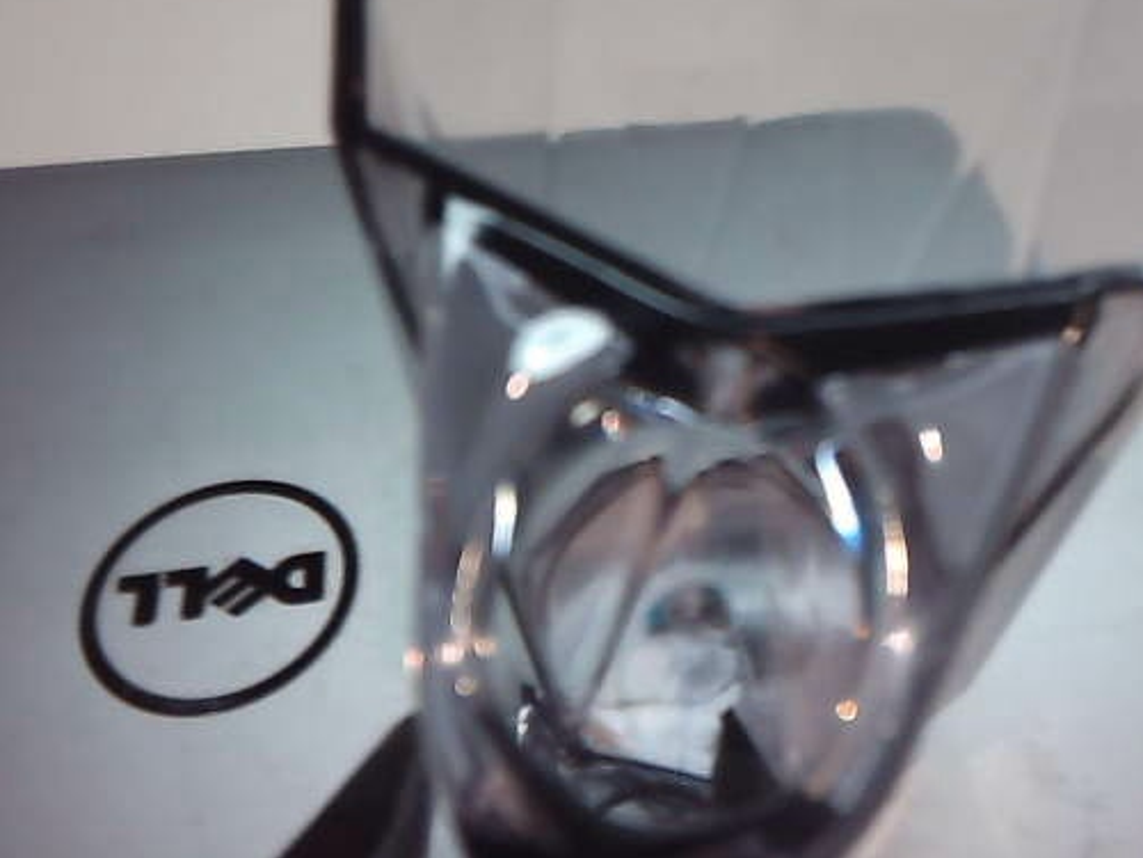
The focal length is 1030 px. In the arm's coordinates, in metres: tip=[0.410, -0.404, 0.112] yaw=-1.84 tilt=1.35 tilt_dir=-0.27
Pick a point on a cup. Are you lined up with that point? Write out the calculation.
Cup: at (817, 241)
Going straight down, the gripper lands: below the image
Offset right in the image ≈ 0.040 m
Offset up in the image ≈ 0.134 m
Image right, in the arm's axes = (cos(yaw), sin(yaw)) = (cos(-1.84), sin(-1.84)) = (-0.266, -0.964)
Image up, in the arm's axes = (-sin(yaw), cos(yaw)) = (0.964, -0.266)
Move = offset right × image right + offset up × image up = 0.040 × (-0.266, -0.964) + 0.134 × (0.964, -0.266) = (0.119, -0.074) m
Goal = tip + move = (0.410, -0.404) + (0.119, -0.074) = (0.529, -0.478) m
Distance to move = √(0.119² + (-0.074)²) = 0.140 m
Lined up (within 0.02 m)? 0.140 ≥ 0.02, so no
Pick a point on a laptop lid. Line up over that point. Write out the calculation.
Laptop lid: at (110, 310)
Going straight down, the gripper lands: below the image
Offset right in the image ≈ -0.097 m
Offset up in the image ≈ 0.103 m
Image right, in the arm's axes = (cos(yaw), sin(yaw)) = (cos(-1.84), sin(-1.84)) = (-0.266, -0.964)
Image up, in the arm's axes = (-sin(yaw), cos(yaw)) = (0.964, -0.266)
Move = offset right × image right + offset up × image up = -0.097 × (-0.266, -0.964) + 0.103 × (0.964, -0.266) = (0.125, 0.066) m
Goal = tip + move = (0.410, -0.404) + (0.125, 0.066) = (0.535, -0.338) m
Distance to move = √(0.125² + 0.066²) = 0.141 m
Lined up already (within 0.02 m)? 0.141 ≥ 0.02, so no
